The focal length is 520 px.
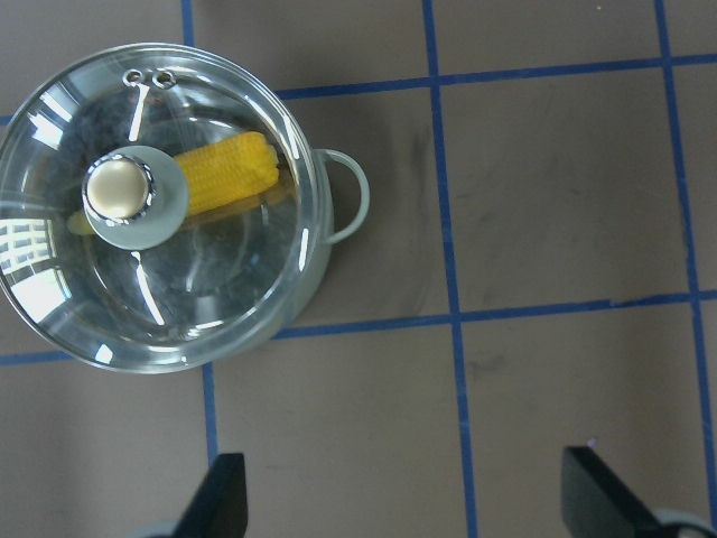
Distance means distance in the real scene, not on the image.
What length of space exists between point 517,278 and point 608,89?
21.0 cm

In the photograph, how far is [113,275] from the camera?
436 millimetres

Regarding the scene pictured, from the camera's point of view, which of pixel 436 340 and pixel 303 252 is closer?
pixel 303 252

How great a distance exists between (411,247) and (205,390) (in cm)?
24.2

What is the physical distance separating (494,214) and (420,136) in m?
0.106

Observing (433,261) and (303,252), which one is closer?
(303,252)

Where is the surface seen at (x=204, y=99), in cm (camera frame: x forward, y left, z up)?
(41.6, 12.9, 13.4)

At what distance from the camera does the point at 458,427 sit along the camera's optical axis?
49.7cm

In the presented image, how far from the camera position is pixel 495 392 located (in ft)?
1.635

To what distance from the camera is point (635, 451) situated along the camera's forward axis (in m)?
0.497

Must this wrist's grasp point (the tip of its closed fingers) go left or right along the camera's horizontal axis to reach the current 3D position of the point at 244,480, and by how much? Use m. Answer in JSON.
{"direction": "left", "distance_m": 0.045}

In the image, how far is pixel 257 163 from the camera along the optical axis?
414 mm

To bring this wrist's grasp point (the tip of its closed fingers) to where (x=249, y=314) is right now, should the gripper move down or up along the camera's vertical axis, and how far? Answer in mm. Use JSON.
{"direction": "up", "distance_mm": 25}

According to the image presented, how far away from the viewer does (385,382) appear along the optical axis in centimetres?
49.8

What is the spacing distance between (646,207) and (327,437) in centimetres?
38.3

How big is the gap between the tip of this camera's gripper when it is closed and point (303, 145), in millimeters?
267

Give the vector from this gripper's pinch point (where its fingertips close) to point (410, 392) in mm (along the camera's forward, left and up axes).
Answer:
(338, -33, -62)

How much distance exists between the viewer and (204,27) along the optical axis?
512 mm

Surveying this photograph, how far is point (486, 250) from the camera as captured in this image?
50.4 cm

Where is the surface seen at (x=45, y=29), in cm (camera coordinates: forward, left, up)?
(51.2, 31.9, 23.5)

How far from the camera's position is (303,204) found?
382 millimetres

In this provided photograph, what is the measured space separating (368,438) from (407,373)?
0.072 metres

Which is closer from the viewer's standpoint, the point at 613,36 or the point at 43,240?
the point at 43,240

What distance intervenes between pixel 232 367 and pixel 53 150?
240mm

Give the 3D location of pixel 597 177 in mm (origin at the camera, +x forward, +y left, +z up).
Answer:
(508, -228, 86)
